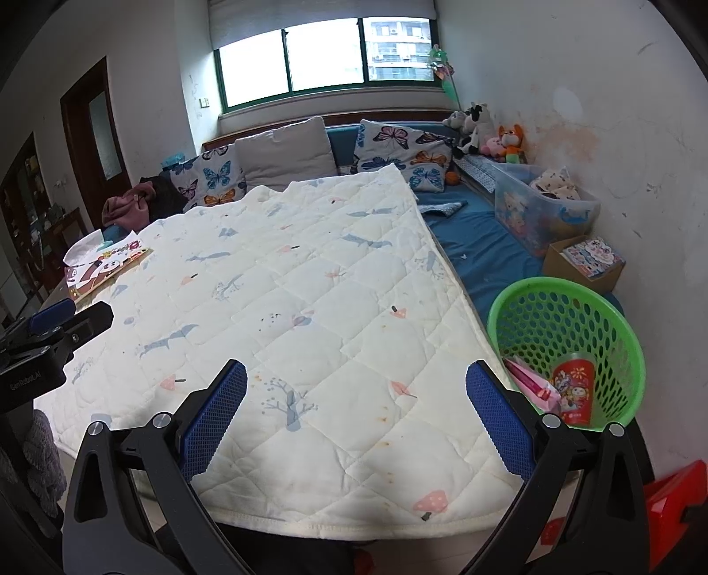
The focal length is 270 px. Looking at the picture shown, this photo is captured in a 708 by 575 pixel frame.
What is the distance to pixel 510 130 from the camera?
3.657ft

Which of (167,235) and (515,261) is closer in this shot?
(167,235)

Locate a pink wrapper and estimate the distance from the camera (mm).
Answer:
(535,385), 242 mm

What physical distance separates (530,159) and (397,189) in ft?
3.432

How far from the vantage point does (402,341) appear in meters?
0.268

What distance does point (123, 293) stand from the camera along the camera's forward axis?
0.396m

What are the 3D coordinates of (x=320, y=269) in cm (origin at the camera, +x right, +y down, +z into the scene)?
(-4.9, -2.2, 37.7)

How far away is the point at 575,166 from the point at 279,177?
1584 millimetres

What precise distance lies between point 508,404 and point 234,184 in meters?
1.846

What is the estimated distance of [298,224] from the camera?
49.9 cm

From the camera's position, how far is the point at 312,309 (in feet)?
1.040

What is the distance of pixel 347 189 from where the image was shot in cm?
59.9

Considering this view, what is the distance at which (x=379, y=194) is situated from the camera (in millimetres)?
563

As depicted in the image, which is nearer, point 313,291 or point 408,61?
point 313,291

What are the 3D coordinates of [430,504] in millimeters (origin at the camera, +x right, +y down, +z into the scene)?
(54, 159, 144)

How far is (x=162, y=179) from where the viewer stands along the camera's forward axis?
1.505 metres

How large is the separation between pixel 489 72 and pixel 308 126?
3.975 ft

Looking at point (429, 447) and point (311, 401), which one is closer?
point (429, 447)

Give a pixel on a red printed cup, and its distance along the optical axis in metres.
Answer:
(575,389), 0.280 metres
